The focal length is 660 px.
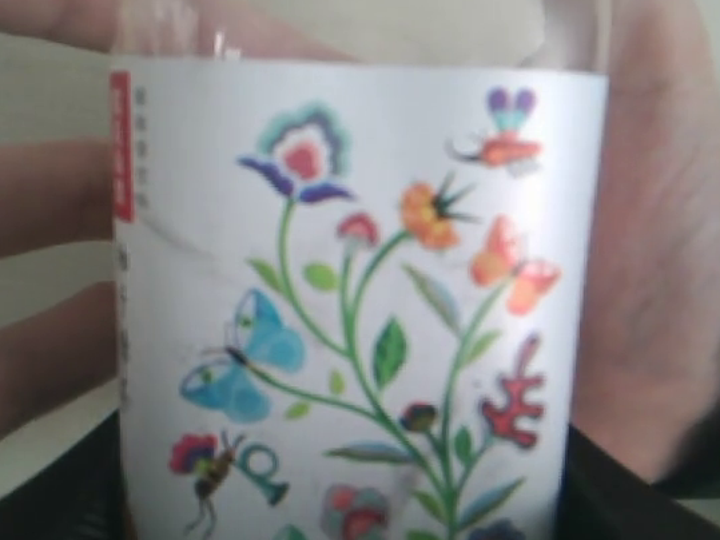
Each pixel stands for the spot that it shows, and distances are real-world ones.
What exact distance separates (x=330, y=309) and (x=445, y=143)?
21 mm

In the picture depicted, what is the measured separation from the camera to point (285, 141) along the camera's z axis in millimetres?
66

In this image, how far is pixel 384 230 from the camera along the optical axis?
69 millimetres

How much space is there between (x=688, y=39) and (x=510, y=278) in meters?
0.059

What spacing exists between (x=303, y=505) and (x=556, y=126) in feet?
0.164

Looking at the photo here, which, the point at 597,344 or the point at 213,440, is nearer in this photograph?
the point at 213,440

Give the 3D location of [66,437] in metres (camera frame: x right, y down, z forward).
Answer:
(-0.087, 0.050, 0.194)

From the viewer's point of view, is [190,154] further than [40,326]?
No

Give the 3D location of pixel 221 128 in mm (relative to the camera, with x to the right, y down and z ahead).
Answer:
(-14, -14, 66)

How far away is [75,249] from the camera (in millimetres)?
183

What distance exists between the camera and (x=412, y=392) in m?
0.074

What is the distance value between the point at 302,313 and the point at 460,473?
0.026 meters

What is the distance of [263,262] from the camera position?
0.069 meters

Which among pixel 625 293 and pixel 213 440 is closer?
pixel 213 440

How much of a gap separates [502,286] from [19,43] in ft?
0.510

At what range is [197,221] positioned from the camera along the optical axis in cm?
6.9

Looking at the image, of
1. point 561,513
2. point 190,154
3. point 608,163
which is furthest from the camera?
point 608,163

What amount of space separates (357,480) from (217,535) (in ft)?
0.058

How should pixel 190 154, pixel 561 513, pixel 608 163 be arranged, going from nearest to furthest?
pixel 190 154
pixel 561 513
pixel 608 163

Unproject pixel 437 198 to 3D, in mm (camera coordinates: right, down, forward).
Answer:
(8, -8, 69)

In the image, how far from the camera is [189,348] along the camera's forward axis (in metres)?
0.072

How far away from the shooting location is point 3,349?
107mm

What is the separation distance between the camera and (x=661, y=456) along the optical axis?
0.133 m
